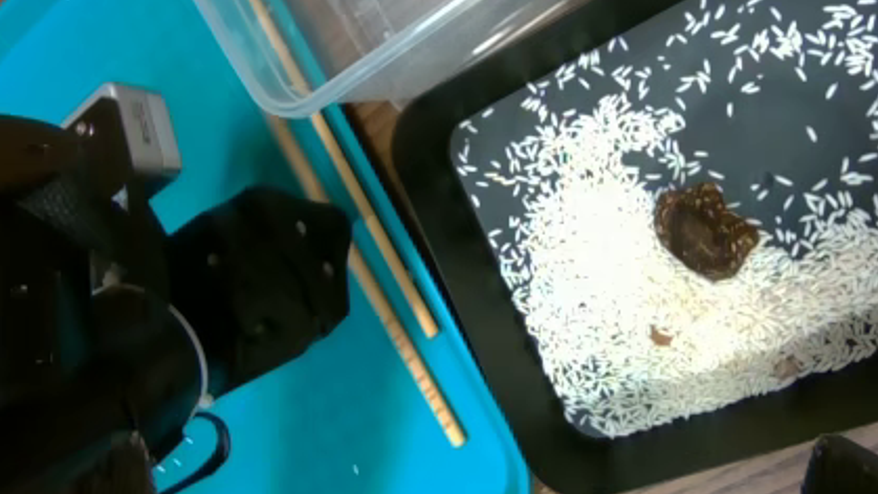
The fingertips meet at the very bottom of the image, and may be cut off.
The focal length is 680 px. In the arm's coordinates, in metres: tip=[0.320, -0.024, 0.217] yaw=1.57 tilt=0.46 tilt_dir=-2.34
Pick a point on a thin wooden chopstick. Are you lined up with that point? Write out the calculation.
Thin wooden chopstick: at (292, 158)
Where the gripper would land: (646, 246)
Gap right in the image ~ -0.185 m
Gap up in the image ~ 0.038 m
Image right, in the arm's axes = (cos(yaw), sin(yaw)) = (cos(1.57), sin(1.57)) = (0.001, 1.000)
Image up, in the arm's axes = (-sin(yaw), cos(yaw)) = (-1.000, 0.001)
Move = gap right * image right + gap up * image up = -0.185 * (0.001, 1.000) + 0.038 * (-1.000, 0.001) = (-0.038, -0.185) m
New position = tip + move = (0.320, -0.024) + (-0.038, -0.185) = (0.282, -0.209) m
Length of the move = sqrt((-0.038)**2 + (-0.185)**2) = 0.189 m
Lined up (within 0.02 m)? 0.189 >= 0.02, so no
